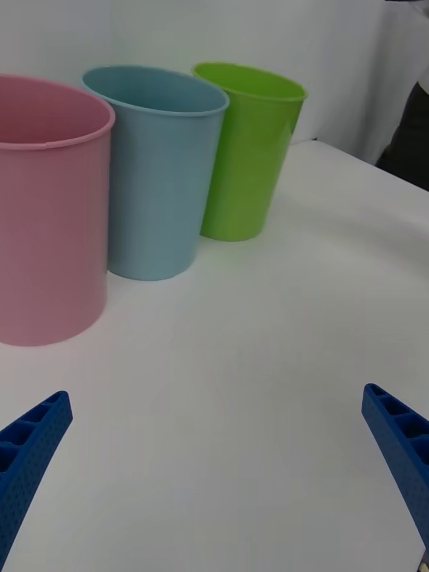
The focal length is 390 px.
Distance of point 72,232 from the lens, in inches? ~13.0 in.
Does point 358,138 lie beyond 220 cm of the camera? No.
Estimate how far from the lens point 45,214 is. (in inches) ~11.9 in.
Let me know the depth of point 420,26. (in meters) ~1.048 m.
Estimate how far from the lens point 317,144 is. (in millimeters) ~998 mm.
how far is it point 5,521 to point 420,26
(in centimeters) ~136.1 cm.
